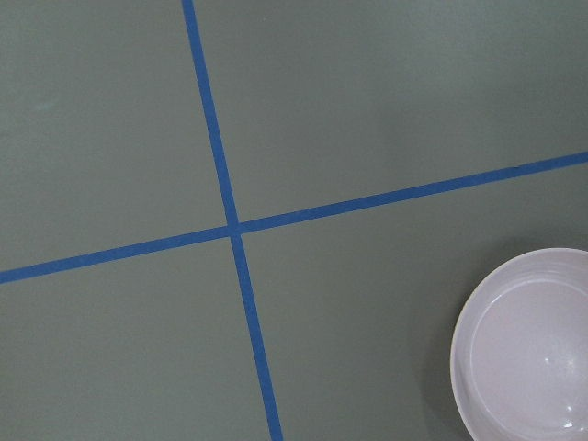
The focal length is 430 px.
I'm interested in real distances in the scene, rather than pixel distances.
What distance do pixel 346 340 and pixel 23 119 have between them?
0.34 metres

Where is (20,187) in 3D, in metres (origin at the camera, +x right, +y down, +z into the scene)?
(-0.238, -0.030, 0.370)

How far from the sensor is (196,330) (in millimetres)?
366

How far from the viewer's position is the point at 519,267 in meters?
0.36

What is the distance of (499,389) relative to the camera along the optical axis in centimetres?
36.7

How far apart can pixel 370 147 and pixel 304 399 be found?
229mm

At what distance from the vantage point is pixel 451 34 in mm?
401

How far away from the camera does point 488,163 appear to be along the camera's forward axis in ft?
1.28

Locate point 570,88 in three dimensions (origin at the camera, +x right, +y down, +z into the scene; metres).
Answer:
(0.261, -0.127, 0.402)

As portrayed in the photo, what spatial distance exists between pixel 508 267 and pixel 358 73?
21.6 centimetres

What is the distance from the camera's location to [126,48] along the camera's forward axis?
15.14 inches

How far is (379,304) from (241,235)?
0.14 m

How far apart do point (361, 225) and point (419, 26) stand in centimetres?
19.7

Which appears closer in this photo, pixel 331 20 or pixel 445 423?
pixel 445 423

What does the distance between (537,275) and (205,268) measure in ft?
0.96

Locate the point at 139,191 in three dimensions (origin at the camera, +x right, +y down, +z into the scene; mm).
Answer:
(-136, -27, 374)

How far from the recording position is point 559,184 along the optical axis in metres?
0.39

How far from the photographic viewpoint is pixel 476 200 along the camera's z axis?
1.273 feet

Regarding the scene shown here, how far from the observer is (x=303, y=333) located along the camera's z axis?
14.60 inches

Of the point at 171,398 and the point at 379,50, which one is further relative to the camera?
the point at 379,50
